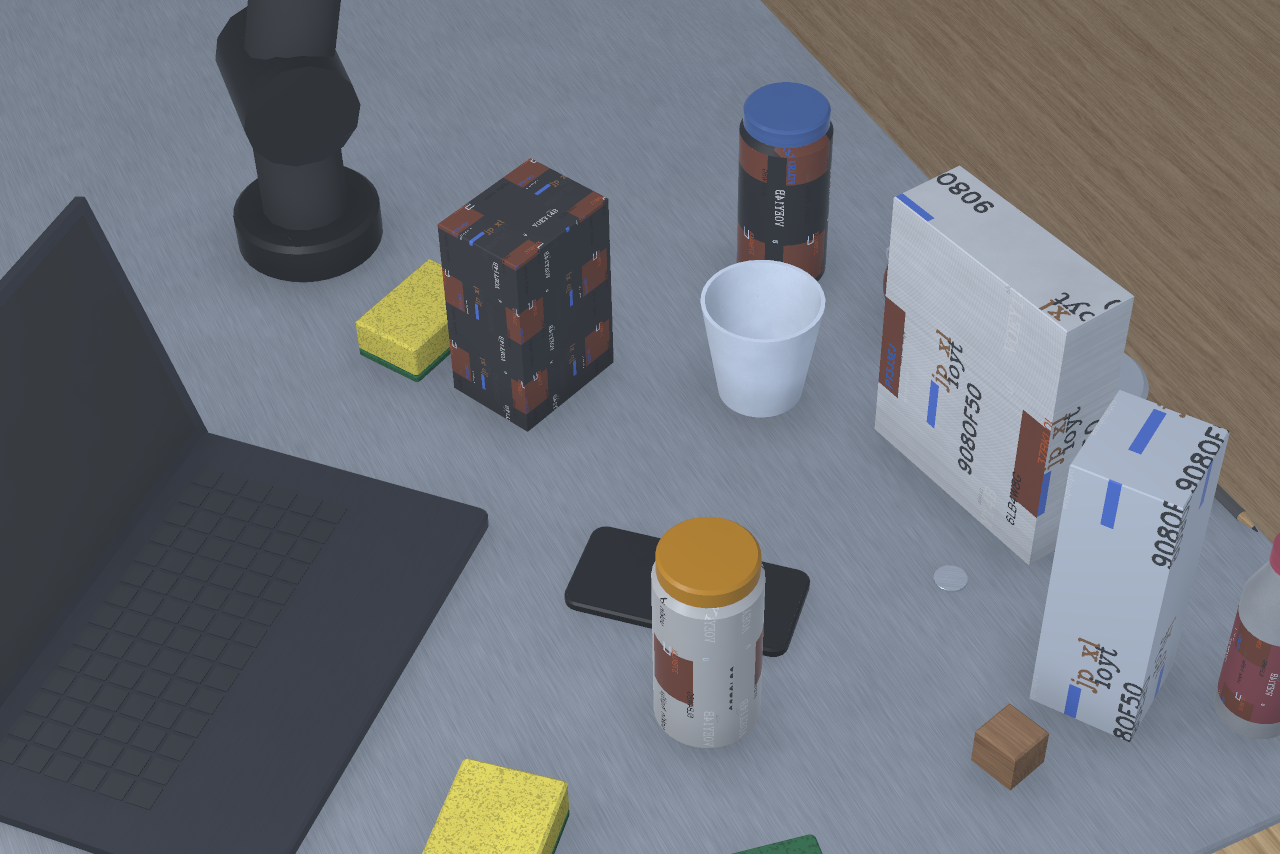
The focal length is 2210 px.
1. I want to know how far the jar near (x=707, y=631) is from the camera.
1) 0.7 metres 2) 1.3 metres
2
2. Give the 3D distance separating the sponge near (x=408, y=325) and the jar near (x=707, y=631).
1) 0.4 metres 2) 0.8 metres 3) 1.4 metres 4) 2.6 metres
1
3. Estimate the camera's range to the spot at pixel (x=554, y=451).
1) 1.5 metres 2) 2.5 metres
1
4. In this image, is the sponge near (x=408, y=325) over 4 metres away from the camera?
1) No 2) Yes
1
